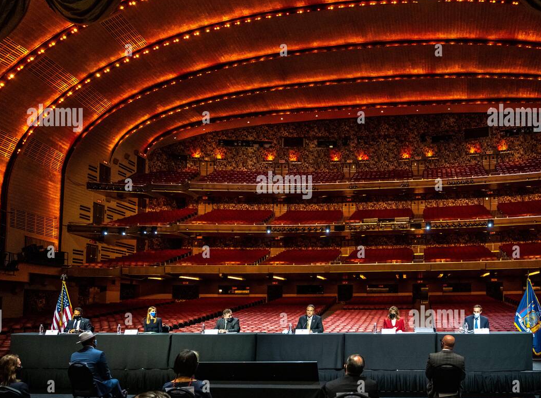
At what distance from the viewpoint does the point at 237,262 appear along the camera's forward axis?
25.3 metres

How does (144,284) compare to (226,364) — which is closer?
(226,364)

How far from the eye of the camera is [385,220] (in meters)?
25.5

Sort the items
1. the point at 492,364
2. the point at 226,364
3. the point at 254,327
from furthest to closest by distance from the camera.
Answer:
1. the point at 254,327
2. the point at 492,364
3. the point at 226,364

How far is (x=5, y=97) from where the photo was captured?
18981 millimetres

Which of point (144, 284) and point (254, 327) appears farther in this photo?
point (144, 284)

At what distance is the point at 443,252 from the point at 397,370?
716 inches

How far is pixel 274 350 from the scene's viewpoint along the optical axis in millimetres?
8194

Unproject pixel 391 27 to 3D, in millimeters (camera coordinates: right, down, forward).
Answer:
(4744, -6711, 19771)

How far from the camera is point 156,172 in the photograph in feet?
95.8

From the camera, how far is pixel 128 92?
23687 mm

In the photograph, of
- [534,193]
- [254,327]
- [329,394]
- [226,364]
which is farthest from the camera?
[534,193]

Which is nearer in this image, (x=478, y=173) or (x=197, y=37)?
(x=197, y=37)

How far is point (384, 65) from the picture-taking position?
74.8ft

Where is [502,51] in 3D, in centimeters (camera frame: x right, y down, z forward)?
(975, -618, 2105)

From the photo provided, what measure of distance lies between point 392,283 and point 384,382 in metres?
20.3

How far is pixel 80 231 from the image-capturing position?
953 inches

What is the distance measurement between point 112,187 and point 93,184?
3.00ft

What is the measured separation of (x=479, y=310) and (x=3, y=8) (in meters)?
9.53

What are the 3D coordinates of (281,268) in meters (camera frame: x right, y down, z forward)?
(0.52, 3.31, 24.09)

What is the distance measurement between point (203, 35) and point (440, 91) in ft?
41.0

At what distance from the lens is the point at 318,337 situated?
819cm

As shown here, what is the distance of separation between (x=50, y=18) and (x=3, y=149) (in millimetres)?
6033
